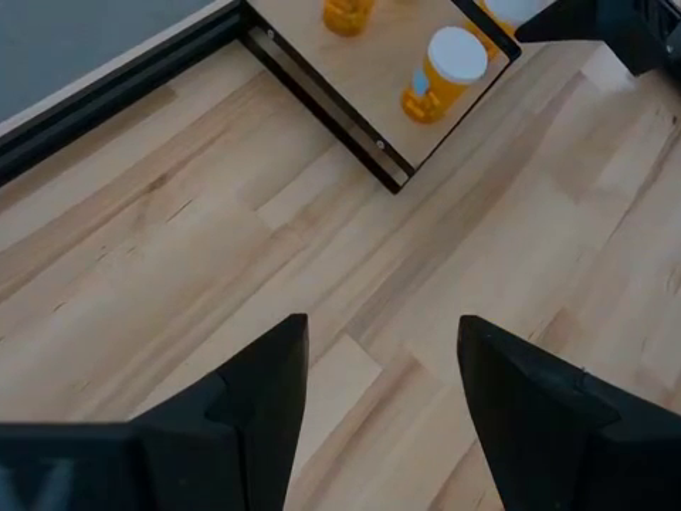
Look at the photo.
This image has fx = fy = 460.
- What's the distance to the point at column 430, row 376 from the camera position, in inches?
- 14.6 inches
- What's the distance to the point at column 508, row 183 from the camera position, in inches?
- 17.6 inches
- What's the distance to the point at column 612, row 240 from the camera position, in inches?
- 18.2 inches
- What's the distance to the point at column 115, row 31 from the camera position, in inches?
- 14.9 inches
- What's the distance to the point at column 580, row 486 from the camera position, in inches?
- 2.4 inches
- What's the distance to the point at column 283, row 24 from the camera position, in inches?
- 14.8 inches
